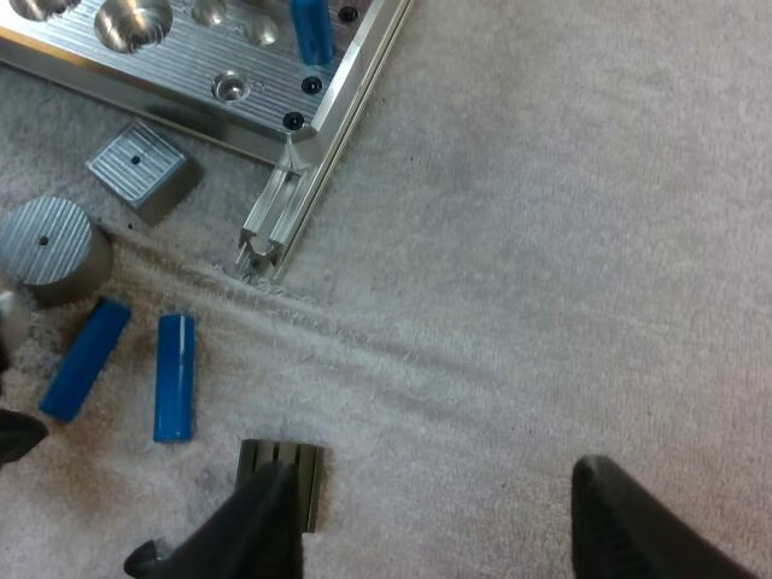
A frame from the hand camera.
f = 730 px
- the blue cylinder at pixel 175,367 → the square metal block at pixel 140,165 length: 109mm.
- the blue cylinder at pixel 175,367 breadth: 17mm.
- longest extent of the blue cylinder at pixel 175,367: 65mm.
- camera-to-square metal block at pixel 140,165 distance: 392mm.
